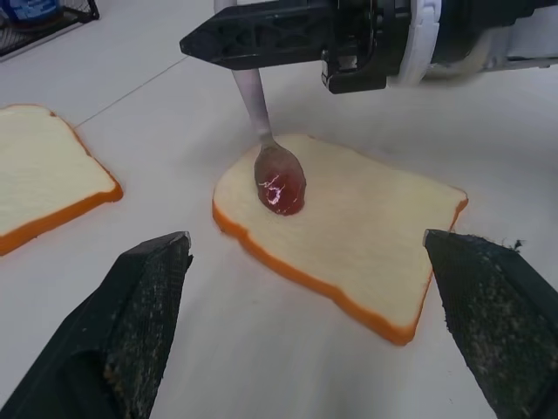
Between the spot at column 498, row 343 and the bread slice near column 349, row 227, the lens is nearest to the spot at column 498, row 343.
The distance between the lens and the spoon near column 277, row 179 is 8 in.
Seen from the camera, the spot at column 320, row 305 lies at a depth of 7 in.
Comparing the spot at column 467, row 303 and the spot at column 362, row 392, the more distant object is the spot at column 362, row 392.
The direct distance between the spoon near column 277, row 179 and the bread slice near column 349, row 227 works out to 2 in.
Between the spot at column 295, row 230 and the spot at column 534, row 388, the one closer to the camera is the spot at column 534, row 388.
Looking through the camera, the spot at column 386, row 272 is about 7 in away.
